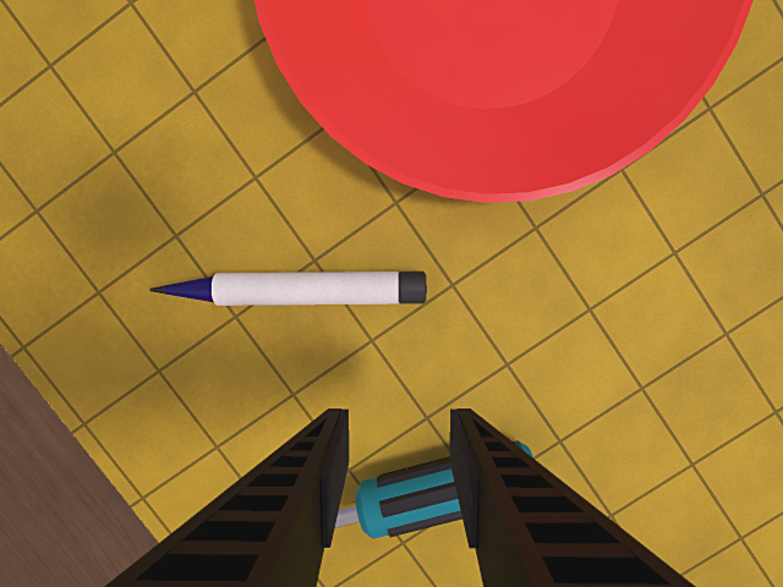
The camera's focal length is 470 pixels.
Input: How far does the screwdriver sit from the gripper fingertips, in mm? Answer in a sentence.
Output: It measures 68 mm.
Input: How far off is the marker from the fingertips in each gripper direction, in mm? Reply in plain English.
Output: 37 mm to the left, 32 mm up and 59 mm forward, relative to the hand.
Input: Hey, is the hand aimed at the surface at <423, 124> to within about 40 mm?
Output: no
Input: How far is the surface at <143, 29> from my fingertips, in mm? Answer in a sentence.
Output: The fingertips are 181 mm from the surface at <143, 29>.
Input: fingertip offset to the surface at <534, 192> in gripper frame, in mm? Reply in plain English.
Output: To get to the surface at <534, 192>: 47 mm to the right, 67 mm up and 50 mm forward.
